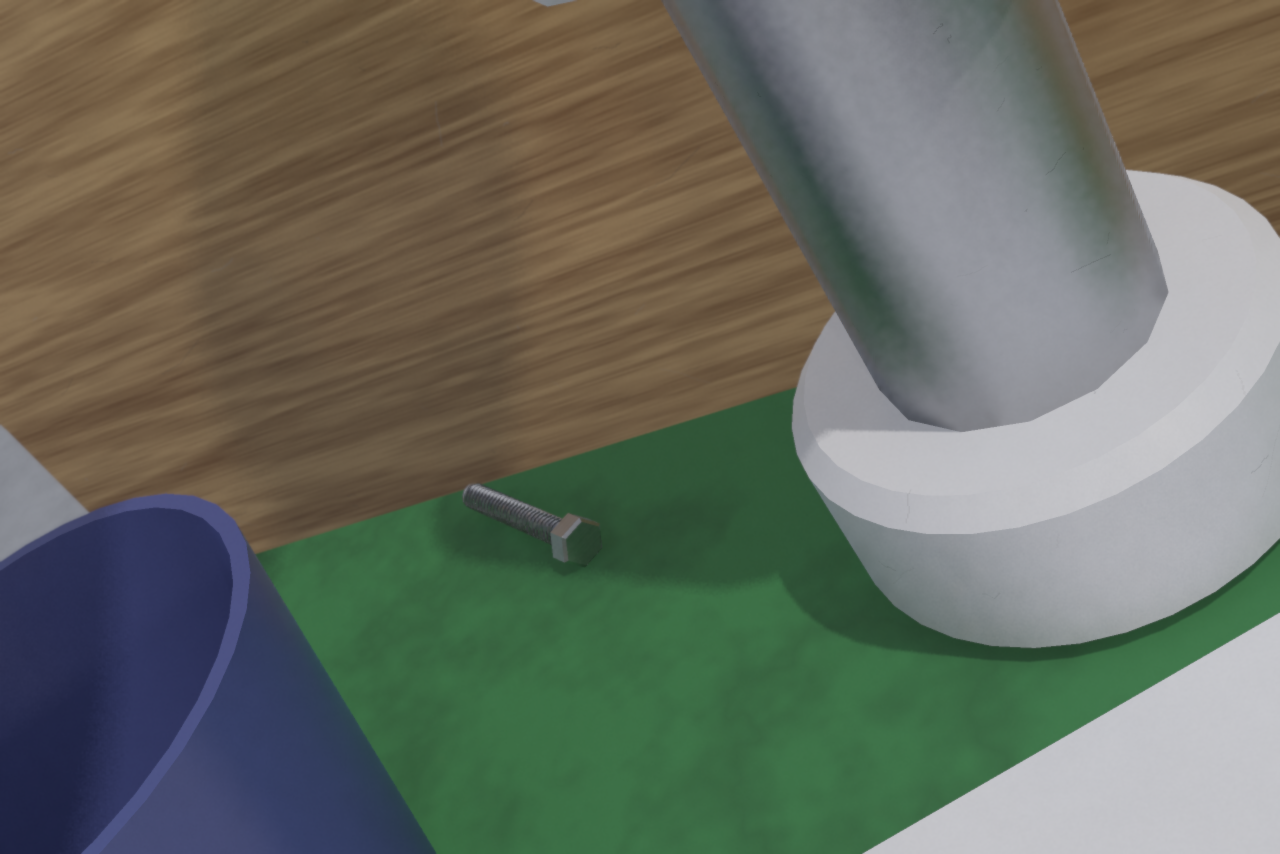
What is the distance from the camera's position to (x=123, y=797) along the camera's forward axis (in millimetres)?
293

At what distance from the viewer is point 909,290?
228 mm

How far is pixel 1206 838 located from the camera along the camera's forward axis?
21.8 cm

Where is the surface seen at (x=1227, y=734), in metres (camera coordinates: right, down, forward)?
(0.082, 0.043, 0.227)

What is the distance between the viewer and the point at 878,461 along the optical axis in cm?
25.0

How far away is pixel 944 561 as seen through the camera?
0.243 metres

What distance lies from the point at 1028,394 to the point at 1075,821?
0.061m

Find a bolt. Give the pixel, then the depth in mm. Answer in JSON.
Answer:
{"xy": [539, 524], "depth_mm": 331}

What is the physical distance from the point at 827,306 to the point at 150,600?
0.283 metres

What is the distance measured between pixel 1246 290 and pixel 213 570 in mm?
167

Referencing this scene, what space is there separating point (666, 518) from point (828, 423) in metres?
0.069

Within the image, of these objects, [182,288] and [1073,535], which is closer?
[1073,535]

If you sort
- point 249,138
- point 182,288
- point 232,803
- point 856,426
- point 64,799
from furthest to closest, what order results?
point 182,288
point 249,138
point 64,799
point 856,426
point 232,803

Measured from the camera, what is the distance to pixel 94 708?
288 mm

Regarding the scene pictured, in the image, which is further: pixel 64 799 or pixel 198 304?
pixel 198 304

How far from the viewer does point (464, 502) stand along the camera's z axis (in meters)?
0.353

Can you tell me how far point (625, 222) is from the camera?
0.502 meters

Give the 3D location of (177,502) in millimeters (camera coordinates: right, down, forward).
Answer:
(-75, 12, 262)
